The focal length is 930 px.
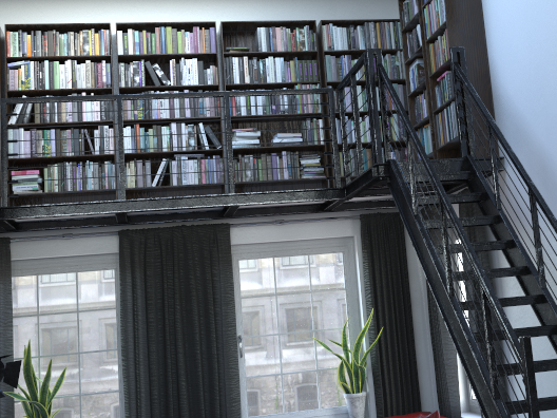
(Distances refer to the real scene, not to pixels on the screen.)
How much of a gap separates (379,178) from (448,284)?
142cm

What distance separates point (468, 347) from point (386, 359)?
3297 mm

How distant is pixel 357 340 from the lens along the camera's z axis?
320 inches

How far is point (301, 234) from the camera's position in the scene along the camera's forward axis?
8.41m

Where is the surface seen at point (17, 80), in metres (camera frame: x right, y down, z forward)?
(-2.17, -1.08, 7.99)

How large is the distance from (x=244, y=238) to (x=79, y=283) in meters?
1.44

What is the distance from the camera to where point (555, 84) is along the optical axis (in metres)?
5.63

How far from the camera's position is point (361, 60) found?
6.72 meters

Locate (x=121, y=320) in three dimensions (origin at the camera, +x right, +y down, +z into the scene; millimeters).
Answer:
(-1294, 918, 8064)

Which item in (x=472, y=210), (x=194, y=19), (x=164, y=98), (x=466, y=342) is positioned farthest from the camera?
(x=194, y=19)

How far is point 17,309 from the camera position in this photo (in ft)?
26.8

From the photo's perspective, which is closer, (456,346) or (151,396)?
(456,346)

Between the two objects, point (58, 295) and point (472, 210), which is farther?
point (58, 295)

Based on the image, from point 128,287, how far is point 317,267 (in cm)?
167

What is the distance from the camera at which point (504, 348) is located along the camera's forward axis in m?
6.80

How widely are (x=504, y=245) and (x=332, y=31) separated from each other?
335 centimetres

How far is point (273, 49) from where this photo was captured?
27.3 feet

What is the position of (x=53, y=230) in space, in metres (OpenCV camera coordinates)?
(-1.88, 0.17, 8.13)

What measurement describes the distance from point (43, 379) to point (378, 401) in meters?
2.78

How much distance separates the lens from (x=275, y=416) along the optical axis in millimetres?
8302

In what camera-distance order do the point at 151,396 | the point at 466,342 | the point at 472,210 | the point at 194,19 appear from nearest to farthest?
1. the point at 466,342
2. the point at 472,210
3. the point at 151,396
4. the point at 194,19

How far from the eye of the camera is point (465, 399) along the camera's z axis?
8.07 meters

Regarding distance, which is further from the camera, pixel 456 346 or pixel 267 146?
pixel 267 146
